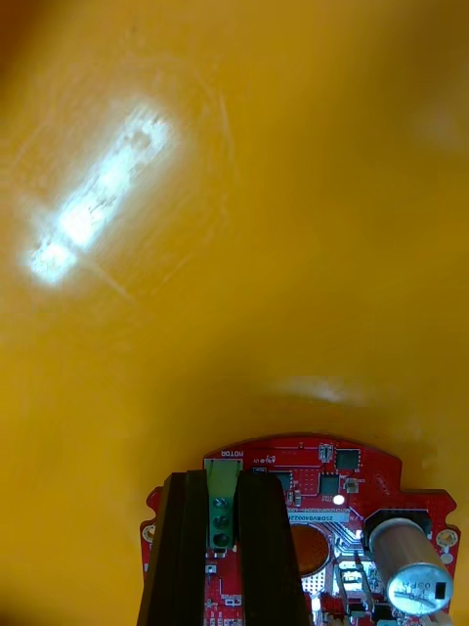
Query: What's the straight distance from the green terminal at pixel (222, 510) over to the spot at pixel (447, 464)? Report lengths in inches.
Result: 2.7 in
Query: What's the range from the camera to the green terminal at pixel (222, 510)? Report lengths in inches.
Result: 3.9 in
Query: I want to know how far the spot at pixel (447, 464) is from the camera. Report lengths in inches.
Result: 4.5 in
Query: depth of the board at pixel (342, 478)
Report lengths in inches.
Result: 4.3 in
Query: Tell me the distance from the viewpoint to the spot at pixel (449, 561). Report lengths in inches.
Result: 4.4 in
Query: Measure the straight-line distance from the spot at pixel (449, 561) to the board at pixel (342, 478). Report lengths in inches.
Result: 1.6 in
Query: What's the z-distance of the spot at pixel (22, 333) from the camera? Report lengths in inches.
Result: 4.2 in
